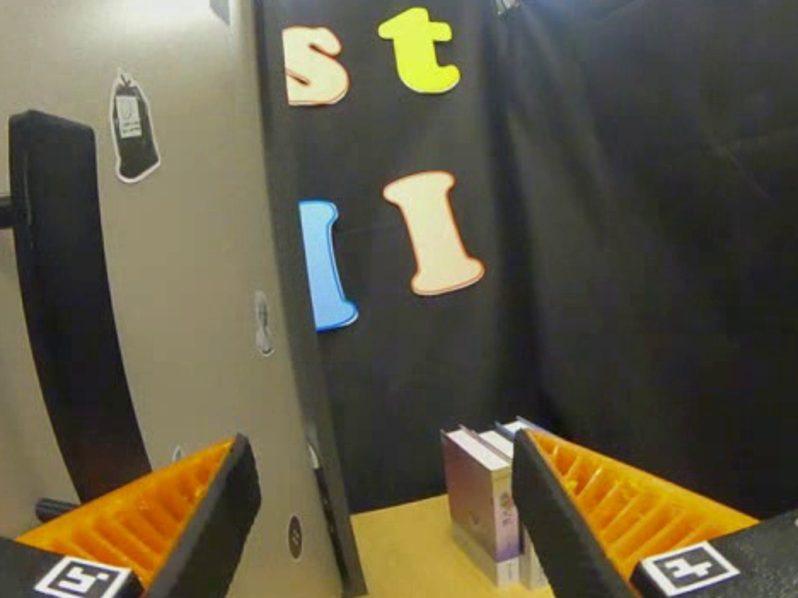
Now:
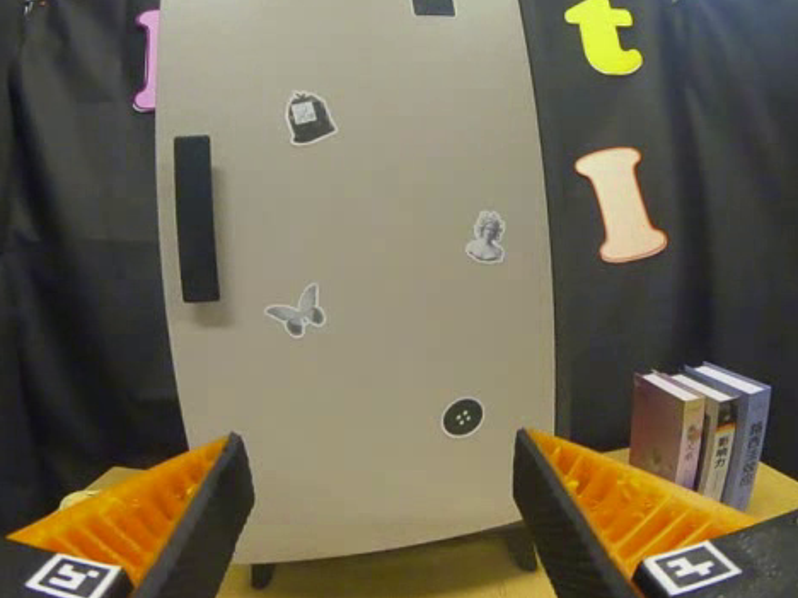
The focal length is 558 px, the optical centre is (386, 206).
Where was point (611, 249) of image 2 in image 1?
[422, 281]
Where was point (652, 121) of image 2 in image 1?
[469, 143]
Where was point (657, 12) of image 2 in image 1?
[480, 26]
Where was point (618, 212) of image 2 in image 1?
[429, 240]
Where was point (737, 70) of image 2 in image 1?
[560, 87]
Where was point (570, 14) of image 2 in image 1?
[384, 28]
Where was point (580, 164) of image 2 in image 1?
[388, 190]
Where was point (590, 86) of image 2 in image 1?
[401, 105]
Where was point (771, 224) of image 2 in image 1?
[595, 249]
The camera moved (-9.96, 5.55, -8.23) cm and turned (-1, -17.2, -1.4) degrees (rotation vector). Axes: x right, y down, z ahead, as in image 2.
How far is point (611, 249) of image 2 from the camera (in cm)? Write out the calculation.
In image 1: (422, 281)
Lens distortion: too large to triangulate
Estimated depth ≈ 120.7 cm
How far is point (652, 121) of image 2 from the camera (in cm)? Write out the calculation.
In image 1: (469, 143)
Lens distortion: too large to triangulate
Estimated depth ≈ 129.3 cm
